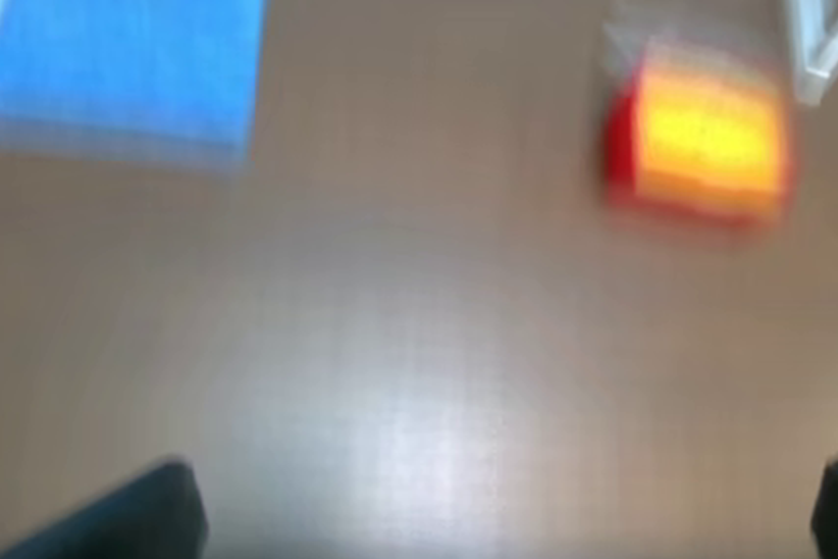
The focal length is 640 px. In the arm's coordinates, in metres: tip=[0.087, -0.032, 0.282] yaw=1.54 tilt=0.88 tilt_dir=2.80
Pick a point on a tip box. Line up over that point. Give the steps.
Tip box: at (697, 144)
Going straight down, the gripper lands at: (338, 493)
Error right in the picture ≈ 0.211 m
Error up in the picture ≈ 0.236 m
Picture right, in the arm's axes = (cos(yaw), sin(yaw)) = (cos(1.54), sin(1.54)) = (0.031, 1.000)
Picture up, in the arm's axes = (-sin(yaw), cos(yaw)) = (-1.000, 0.031)
Move = error right * picture right + error up * picture up = 0.211 * (0.031, 1.000) + 0.236 * (-1.000, 0.031) = (-0.229, 0.218) m
New position = tip + move = (0.087, -0.032) + (-0.229, 0.218) = (-0.142, 0.186) m
Length of the move = sqrt((-0.229)^2 + 0.218^2) = 0.316 m
Already lined up (within 0.02 m)? 0.316 >= 0.02, so no
